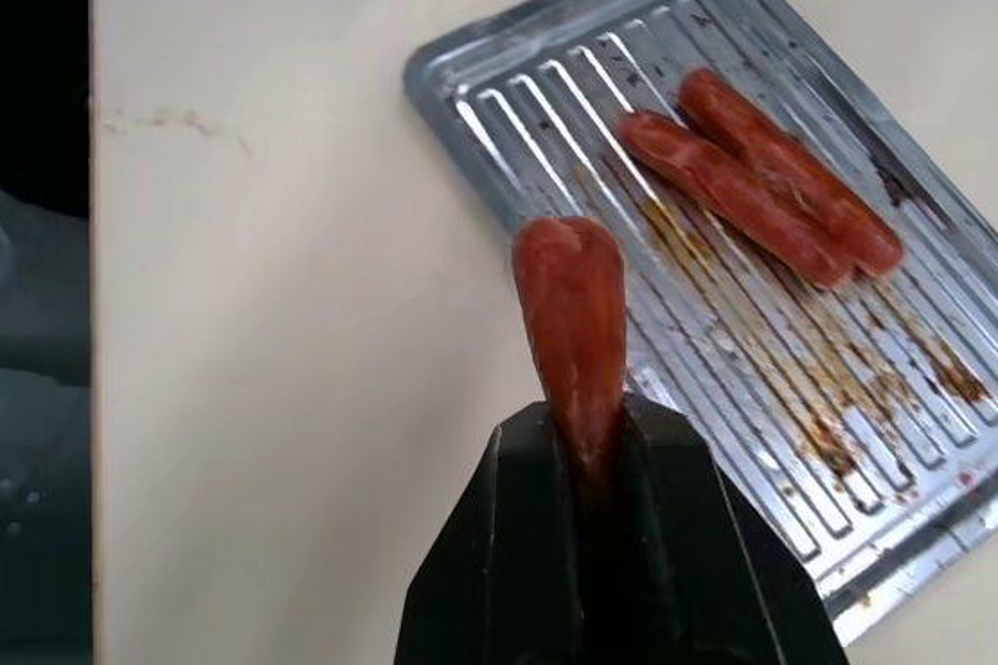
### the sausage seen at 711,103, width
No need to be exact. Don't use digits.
seventeen millimetres

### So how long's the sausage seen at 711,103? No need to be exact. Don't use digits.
ninety-two millimetres

